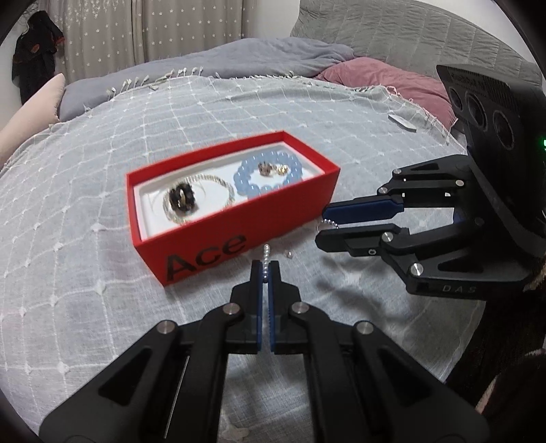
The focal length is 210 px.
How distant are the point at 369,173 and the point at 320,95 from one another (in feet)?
1.23

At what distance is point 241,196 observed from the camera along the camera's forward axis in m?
0.18

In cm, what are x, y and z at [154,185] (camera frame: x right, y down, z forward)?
(-10.3, -2.8, 17.7)

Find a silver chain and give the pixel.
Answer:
(204, 191)

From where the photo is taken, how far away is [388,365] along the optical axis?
49mm

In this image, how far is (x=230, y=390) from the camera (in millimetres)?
103

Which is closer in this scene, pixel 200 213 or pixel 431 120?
pixel 200 213

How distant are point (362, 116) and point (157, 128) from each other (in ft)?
1.62

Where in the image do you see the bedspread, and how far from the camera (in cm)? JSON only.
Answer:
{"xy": [86, 238], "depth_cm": 16.7}

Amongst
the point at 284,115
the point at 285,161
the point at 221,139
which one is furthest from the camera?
the point at 284,115

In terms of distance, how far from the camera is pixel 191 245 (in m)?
0.14

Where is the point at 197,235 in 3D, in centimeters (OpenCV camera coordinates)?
(-4.5, 1.4, 13.5)

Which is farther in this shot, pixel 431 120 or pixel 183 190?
pixel 431 120

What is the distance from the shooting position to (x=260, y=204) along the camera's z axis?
5.88 inches

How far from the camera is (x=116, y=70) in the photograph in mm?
1300

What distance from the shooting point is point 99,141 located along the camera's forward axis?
322mm

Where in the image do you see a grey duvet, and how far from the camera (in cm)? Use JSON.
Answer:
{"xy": [211, 64], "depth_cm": 68.9}

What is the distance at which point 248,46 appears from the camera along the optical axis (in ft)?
3.24

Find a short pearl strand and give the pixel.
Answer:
(266,254)

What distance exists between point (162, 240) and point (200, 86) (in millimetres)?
649

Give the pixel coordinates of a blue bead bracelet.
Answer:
(270, 173)

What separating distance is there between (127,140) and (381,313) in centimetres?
45.0

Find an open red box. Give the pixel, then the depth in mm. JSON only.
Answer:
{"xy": [239, 234], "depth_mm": 160}
